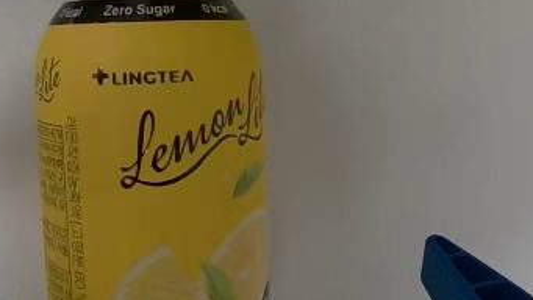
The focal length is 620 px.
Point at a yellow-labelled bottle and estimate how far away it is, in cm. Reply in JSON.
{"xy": [161, 271], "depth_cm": 14.7}
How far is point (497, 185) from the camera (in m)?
0.232
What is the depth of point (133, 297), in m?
0.148
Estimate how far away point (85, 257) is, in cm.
15.1
